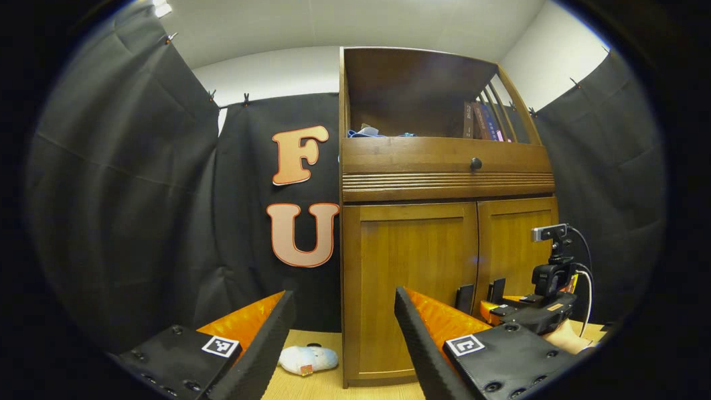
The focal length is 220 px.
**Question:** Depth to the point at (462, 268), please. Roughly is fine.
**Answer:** 39 centimetres

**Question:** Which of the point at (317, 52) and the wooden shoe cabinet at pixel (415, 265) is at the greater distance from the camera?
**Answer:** the point at (317, 52)

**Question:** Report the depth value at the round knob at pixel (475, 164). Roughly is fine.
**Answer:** 39 centimetres

